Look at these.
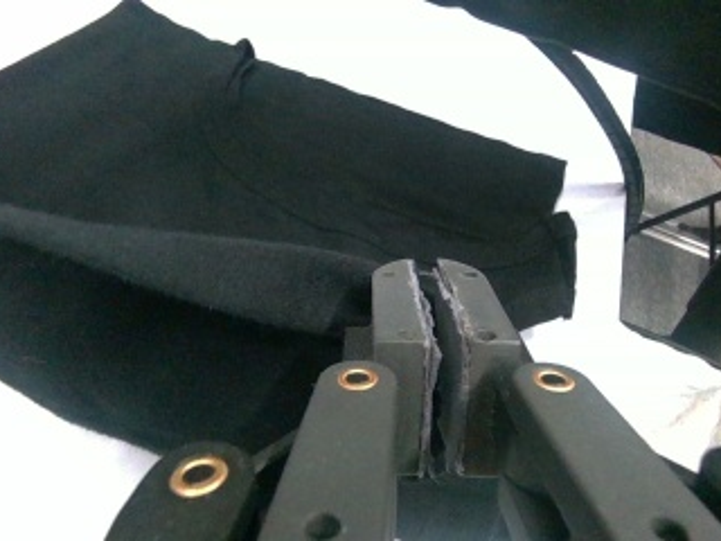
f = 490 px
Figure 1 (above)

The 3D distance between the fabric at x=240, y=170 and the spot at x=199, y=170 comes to 0.8 inches.
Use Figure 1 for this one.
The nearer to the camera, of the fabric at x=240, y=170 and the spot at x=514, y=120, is the fabric at x=240, y=170.
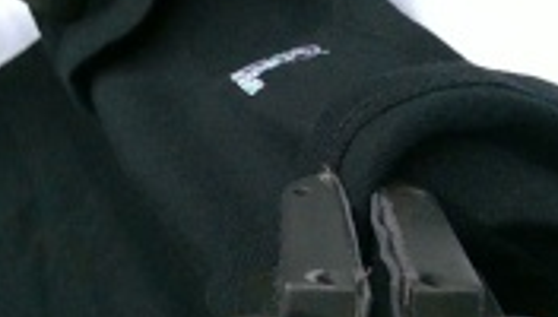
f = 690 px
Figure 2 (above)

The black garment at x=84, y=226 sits 9.6 inches from the camera.
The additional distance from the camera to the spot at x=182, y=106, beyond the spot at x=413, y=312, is 4.2 inches.
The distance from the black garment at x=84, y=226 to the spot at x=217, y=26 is 3.7 inches.
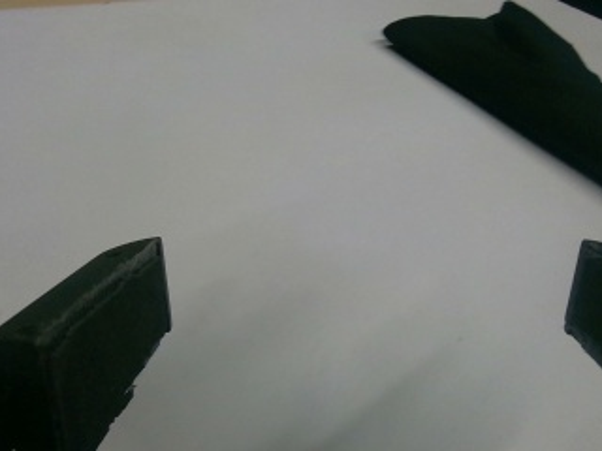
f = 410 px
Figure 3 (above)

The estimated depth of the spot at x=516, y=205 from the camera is 9.5 inches.
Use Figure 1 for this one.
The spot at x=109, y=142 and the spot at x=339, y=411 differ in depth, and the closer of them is the spot at x=339, y=411.
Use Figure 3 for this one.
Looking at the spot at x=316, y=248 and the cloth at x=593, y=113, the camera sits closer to the spot at x=316, y=248.
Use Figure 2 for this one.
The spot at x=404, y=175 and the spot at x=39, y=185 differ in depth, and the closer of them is the spot at x=404, y=175.
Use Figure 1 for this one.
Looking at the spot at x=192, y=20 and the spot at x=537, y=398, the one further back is the spot at x=192, y=20.
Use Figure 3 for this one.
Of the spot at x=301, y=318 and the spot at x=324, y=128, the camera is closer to the spot at x=301, y=318.
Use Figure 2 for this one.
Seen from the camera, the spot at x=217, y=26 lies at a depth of 7.8 inches.
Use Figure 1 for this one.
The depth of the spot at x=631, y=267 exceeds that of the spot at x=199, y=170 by 36.0 inches.
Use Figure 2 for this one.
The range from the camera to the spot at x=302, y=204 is 3.8 inches.
